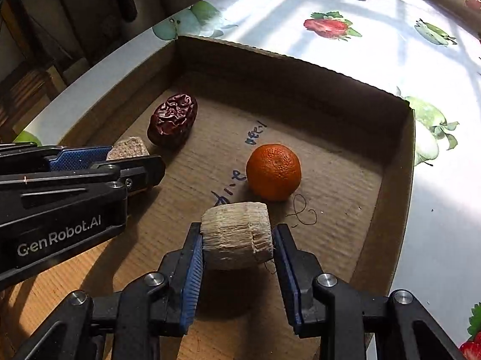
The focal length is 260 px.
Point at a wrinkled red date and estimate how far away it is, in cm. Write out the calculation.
Pixel: (173, 120)
Edge pixels: (153, 112), (192, 128)
Span in the image = sqrt((192 - 153)^2 + (128 - 112)^2) = 42 px
Real span: about 2.8 cm
Distance from the camera = focal length * real span / span in the image = 260 * 2.8 / 42 = 17.3 cm
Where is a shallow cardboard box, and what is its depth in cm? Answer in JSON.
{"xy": [396, 175], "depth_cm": 13.0}
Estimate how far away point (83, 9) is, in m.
1.276
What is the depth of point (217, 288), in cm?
12.1
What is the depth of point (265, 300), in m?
0.117
